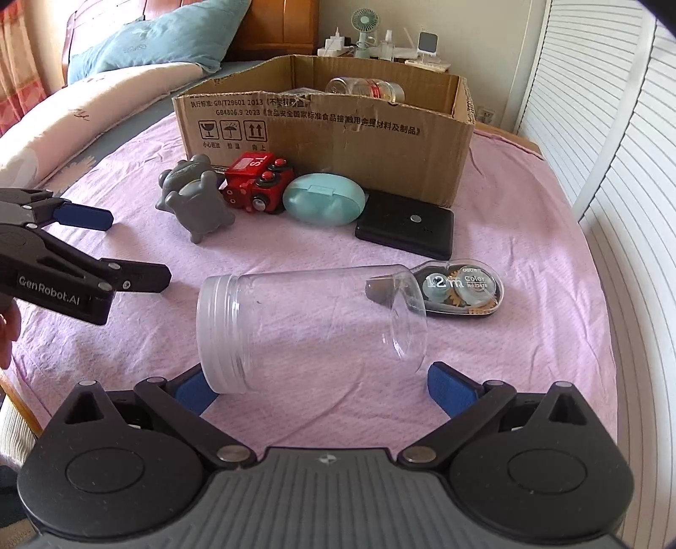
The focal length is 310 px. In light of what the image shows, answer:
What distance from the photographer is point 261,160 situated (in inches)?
8.91

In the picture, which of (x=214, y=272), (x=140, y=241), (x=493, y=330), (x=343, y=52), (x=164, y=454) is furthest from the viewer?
(x=343, y=52)

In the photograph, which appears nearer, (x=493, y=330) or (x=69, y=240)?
(x=493, y=330)

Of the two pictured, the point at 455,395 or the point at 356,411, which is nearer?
the point at 455,395

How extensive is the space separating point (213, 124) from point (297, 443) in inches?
9.78

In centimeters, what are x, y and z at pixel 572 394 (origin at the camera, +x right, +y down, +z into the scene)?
(7.2, 3.1, 6.8)

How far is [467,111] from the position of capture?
200 mm

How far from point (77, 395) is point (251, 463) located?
0.058 meters

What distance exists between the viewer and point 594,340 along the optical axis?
0.505 ft

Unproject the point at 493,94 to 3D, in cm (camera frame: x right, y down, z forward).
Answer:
(68.4, -80.6, 97.3)

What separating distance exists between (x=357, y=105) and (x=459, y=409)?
7.54 inches

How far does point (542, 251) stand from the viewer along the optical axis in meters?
0.212

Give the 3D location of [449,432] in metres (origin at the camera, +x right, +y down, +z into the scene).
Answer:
(0.028, 0.033, 0.063)

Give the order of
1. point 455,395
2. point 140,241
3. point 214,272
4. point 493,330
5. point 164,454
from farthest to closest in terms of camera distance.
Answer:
point 140,241 → point 214,272 → point 493,330 → point 455,395 → point 164,454

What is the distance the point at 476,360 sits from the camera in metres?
0.156

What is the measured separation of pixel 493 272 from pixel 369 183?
0.114 m

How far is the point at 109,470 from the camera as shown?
0.139 feet

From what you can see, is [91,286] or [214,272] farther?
[214,272]

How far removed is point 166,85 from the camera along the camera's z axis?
683 millimetres

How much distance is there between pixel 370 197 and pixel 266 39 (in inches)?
44.60

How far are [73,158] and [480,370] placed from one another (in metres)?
0.825

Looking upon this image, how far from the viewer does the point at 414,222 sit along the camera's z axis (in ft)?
0.699

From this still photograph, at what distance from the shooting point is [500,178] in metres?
0.279
